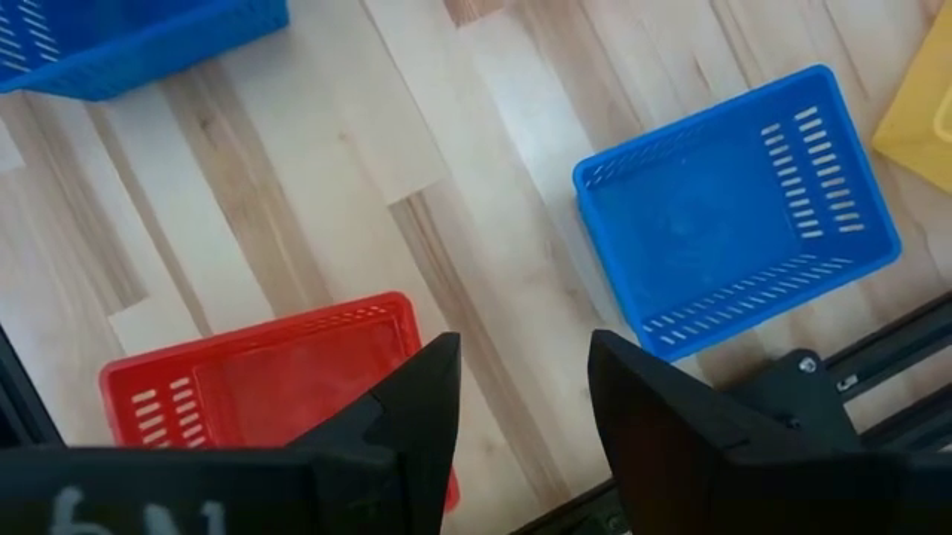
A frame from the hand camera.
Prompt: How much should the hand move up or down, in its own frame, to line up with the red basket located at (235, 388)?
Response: Down: 11.5 cm.

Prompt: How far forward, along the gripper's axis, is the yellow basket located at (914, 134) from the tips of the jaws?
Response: Approx. 19.3 cm.

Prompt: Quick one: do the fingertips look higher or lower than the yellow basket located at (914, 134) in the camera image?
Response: Lower.

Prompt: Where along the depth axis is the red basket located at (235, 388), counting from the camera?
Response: Approx. 29.3 cm.

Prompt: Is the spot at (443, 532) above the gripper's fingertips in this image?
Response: No.

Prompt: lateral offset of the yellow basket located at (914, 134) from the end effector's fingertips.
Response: Right: 23.9 cm.

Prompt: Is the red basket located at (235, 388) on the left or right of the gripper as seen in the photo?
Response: Left.

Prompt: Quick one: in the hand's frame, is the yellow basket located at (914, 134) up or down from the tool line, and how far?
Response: Up: 3.1 cm.

